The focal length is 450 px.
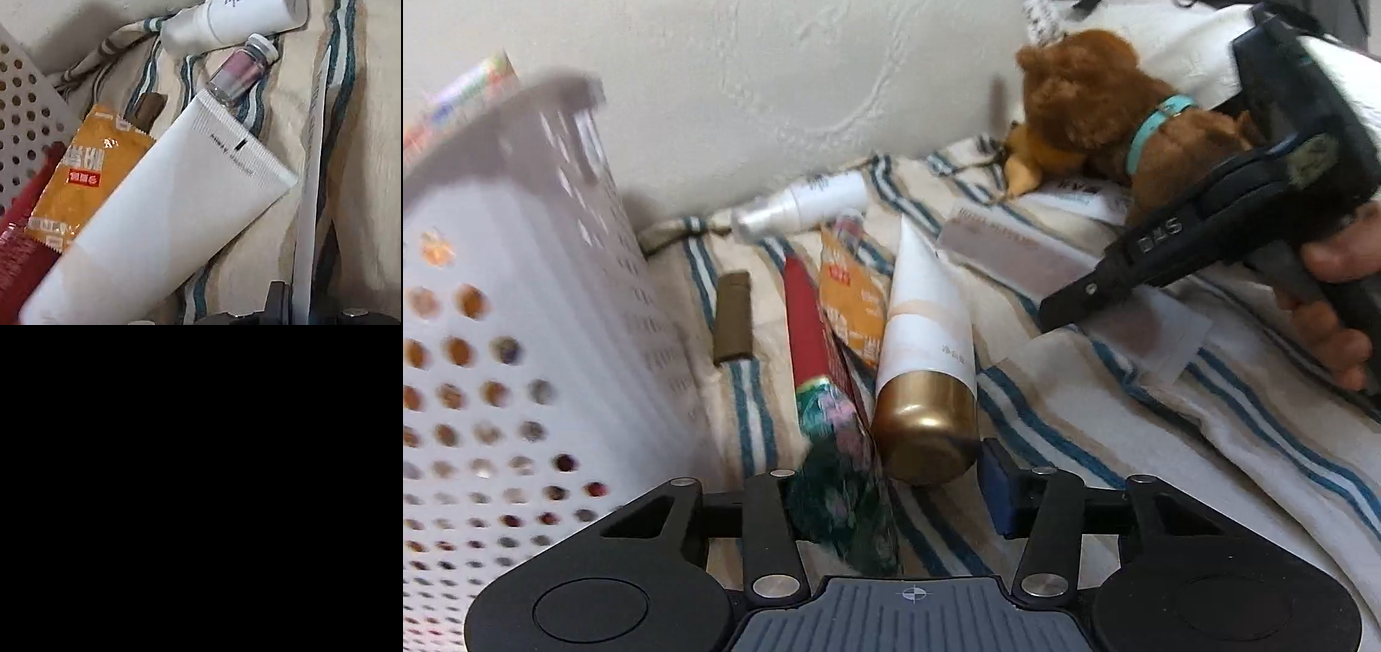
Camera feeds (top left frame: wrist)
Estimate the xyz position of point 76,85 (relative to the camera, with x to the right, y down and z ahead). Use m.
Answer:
(-0.107, -0.065, 0.377)

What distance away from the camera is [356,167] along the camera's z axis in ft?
0.495

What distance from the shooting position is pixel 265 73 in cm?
21.9

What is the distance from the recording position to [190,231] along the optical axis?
165mm

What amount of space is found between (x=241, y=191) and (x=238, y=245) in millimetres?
21

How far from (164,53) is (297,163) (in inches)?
6.24

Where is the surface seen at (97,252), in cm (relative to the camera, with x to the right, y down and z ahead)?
(-4.0, 3.3, 16.9)

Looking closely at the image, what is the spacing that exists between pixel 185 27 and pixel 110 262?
6.34 inches

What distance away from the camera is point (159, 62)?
29.5cm

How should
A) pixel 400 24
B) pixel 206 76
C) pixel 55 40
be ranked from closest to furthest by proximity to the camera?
pixel 400 24
pixel 206 76
pixel 55 40

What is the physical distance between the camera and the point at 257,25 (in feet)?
0.758

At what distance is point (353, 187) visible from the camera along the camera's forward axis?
14.7 cm

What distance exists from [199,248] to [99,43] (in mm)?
242

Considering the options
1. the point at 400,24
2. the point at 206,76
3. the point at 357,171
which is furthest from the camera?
the point at 206,76

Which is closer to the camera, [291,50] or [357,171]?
[357,171]

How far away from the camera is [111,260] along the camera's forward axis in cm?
16.8

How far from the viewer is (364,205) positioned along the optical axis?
14.2cm

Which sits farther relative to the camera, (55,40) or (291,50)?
(55,40)

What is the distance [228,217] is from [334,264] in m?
0.043

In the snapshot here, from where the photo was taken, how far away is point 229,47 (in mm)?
254

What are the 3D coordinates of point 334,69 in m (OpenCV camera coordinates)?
(0.056, -0.040, 0.187)

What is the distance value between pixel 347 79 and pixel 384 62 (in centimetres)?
1.7

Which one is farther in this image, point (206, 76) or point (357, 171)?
point (206, 76)
